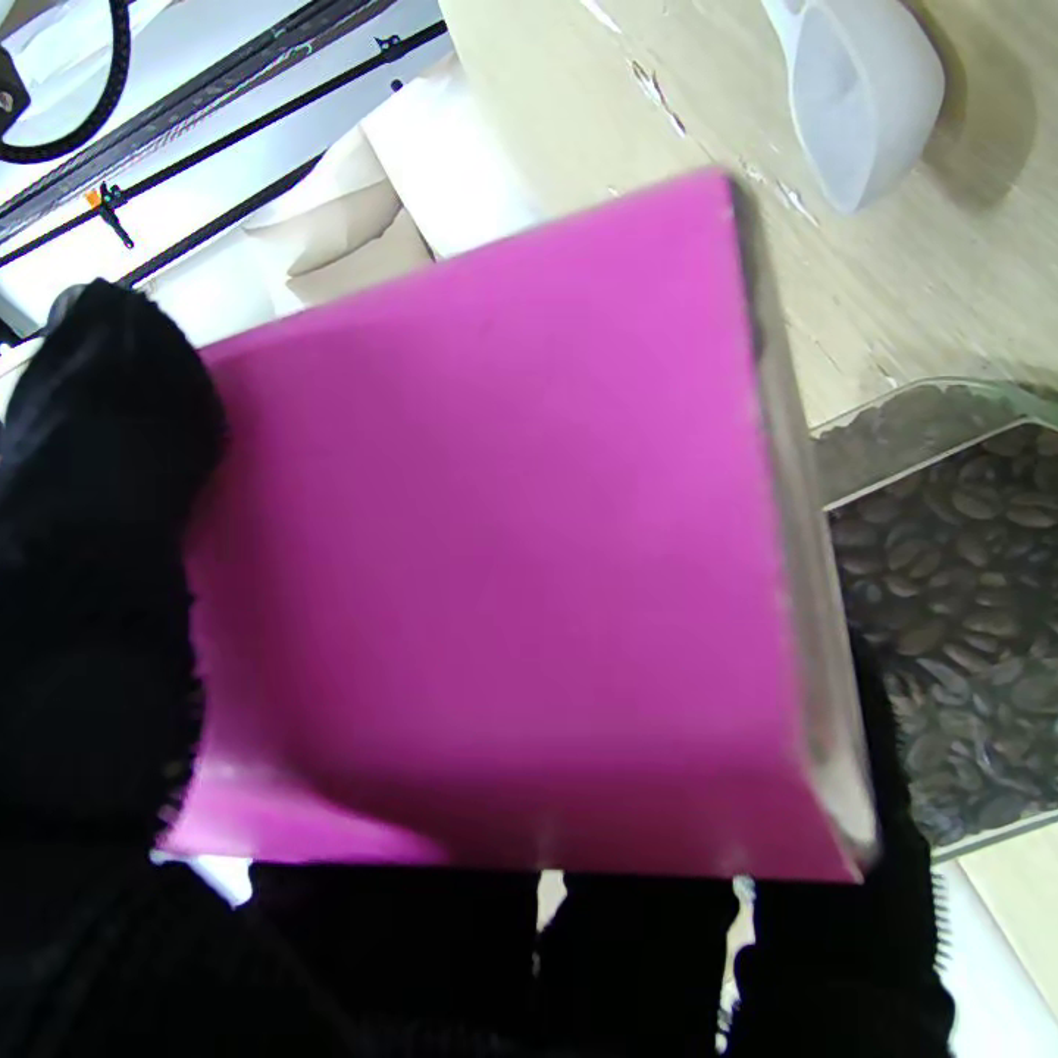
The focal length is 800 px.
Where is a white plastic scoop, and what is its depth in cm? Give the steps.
Location: (860, 91)
Opposite edges: (791, 111), (947, 73)
Size in the image = √((947 - 791)² + (111 - 73)²) = 161 px
Real size ≈ 3.6 cm
Distance = focal length · real size / size in the image = 800 · 3.6 / 161 = 17.9 cm
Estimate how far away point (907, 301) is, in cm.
24.9
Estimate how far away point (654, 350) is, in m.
0.074
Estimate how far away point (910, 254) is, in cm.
23.6
